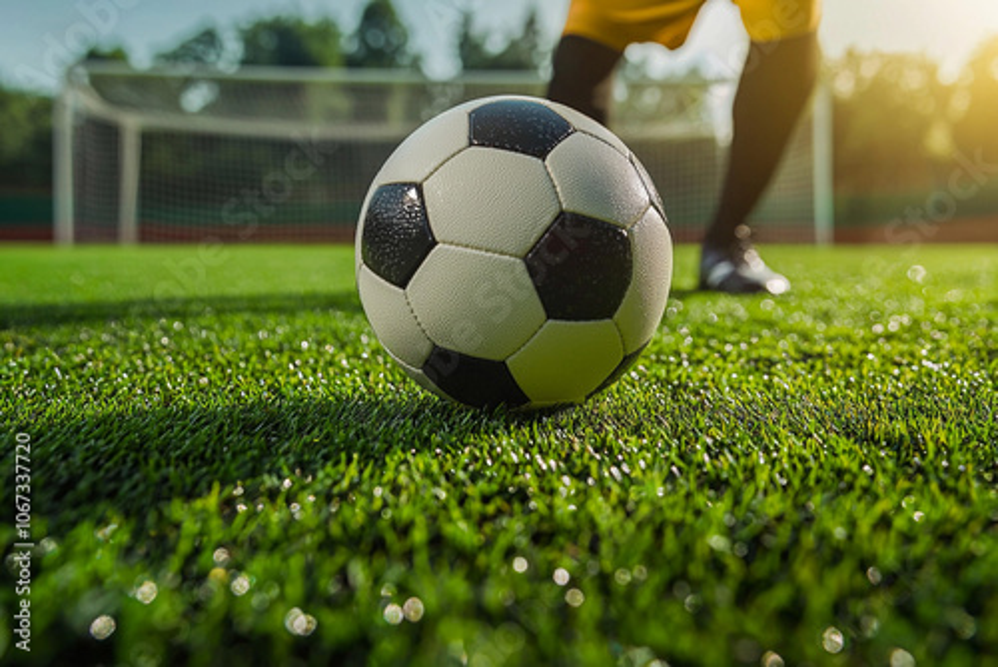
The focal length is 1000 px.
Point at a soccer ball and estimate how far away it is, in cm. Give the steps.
Location: (513, 256)
Edge pixels: (382, 168), (645, 340)
Size in pixels = √((645 − 382)² + (340 − 168)²) = 314 px
Real size ≈ 22.0 cm
Distance = focal length × real size / size in pixels = 1000 × 22.0 / 314 = 70.1 cm
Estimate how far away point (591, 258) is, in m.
0.691
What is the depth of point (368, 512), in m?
0.588
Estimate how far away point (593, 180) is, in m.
0.701
